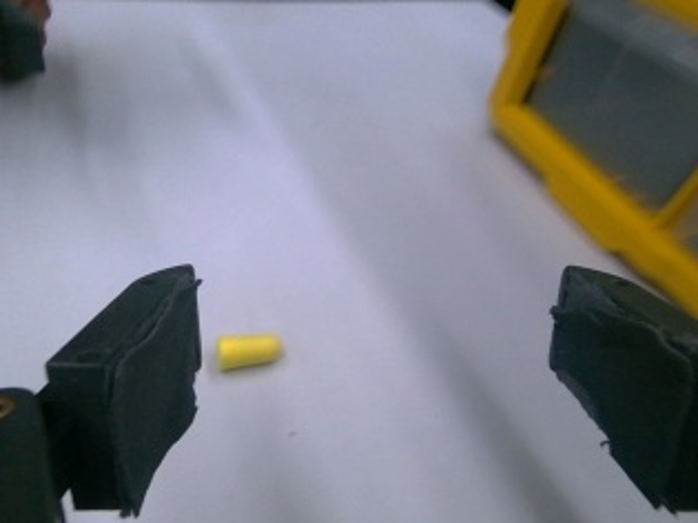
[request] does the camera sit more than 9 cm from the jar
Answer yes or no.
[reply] Not in frame.
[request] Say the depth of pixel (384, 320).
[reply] Roughly 21.1 cm.
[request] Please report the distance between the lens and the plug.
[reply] Roughly 17.8 cm.
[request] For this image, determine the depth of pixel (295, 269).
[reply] Roughly 22.4 cm.
